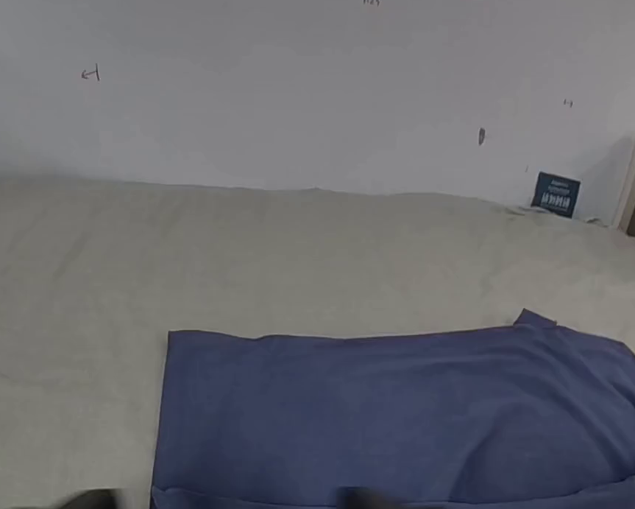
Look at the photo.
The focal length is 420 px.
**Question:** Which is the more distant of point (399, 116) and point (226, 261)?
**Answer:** Looks like point (399, 116).

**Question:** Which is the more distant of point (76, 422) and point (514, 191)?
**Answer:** Looks like point (514, 191).

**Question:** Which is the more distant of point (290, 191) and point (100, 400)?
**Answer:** Looks like point (290, 191).

